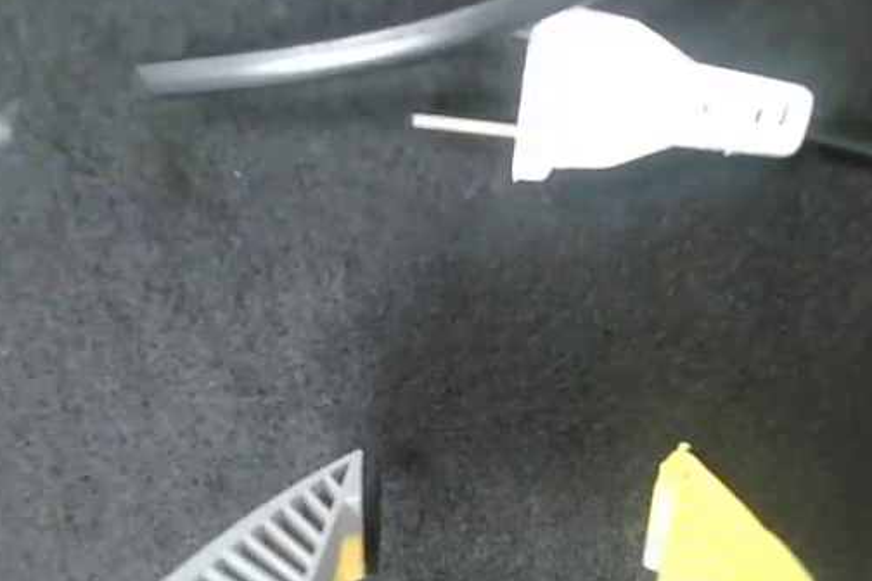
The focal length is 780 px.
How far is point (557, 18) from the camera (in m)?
0.100
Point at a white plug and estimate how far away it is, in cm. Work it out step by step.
Pixel: (613, 95)
Opposite edges: (602, 13), (617, 164)
Apparent span = √((617 - 602)² + (164 - 13)²) = 152 px
Real span ≈ 1.9 cm
Distance from the camera = focal length × real span / apparent span = 780 × 1.9 / 152 = 9.8 cm
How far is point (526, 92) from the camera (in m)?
0.102
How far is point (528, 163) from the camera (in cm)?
10.6
